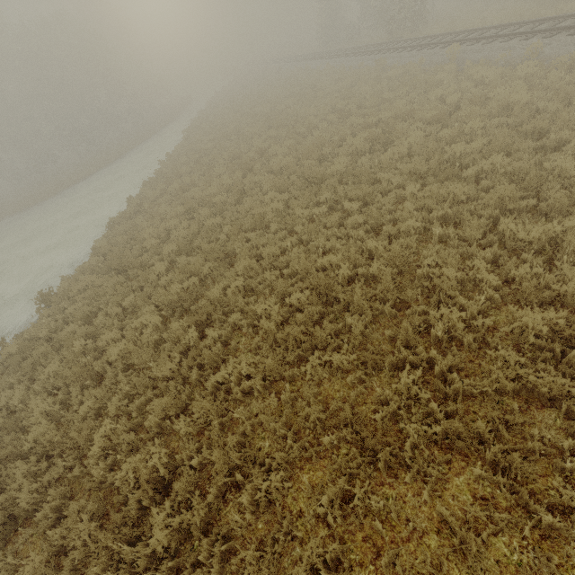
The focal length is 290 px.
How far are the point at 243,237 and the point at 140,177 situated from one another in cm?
1966

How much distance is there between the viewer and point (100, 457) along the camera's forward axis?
567 cm

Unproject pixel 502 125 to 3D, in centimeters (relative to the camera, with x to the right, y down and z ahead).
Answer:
(704, -531, 941)

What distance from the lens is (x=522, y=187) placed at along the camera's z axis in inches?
268

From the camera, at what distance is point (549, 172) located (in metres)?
6.74

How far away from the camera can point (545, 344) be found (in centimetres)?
442

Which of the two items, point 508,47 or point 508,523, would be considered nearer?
point 508,523

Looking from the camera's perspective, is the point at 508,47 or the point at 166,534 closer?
the point at 166,534

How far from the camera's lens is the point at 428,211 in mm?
7664

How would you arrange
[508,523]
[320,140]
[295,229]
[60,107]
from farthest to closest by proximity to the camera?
[60,107]
[320,140]
[295,229]
[508,523]

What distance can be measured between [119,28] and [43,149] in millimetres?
27265

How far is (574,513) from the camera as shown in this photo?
3.20 m

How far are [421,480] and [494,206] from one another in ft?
20.0

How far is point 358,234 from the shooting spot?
25.3 feet

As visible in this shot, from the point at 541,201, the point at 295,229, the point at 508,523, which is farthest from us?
the point at 295,229

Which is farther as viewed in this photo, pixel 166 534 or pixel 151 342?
pixel 151 342
